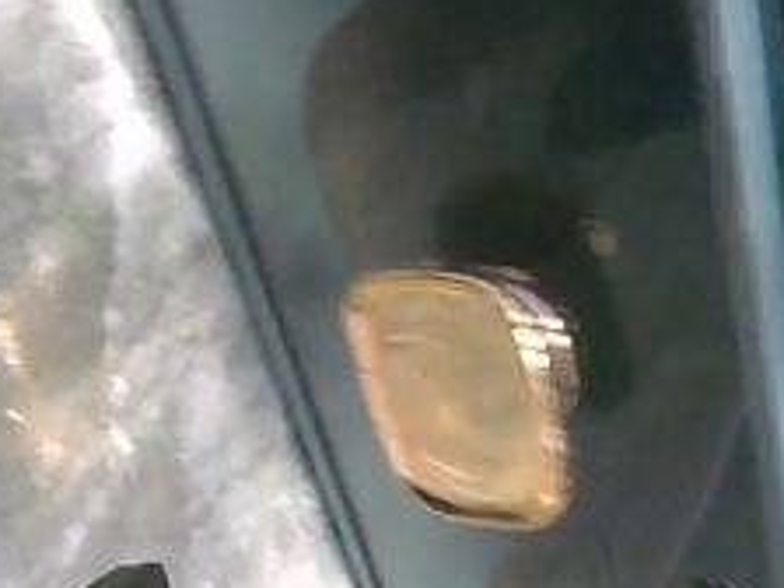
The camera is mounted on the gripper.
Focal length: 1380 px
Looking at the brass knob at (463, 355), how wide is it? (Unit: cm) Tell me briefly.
The brass knob at (463, 355) is approximately 2.8 cm in width.

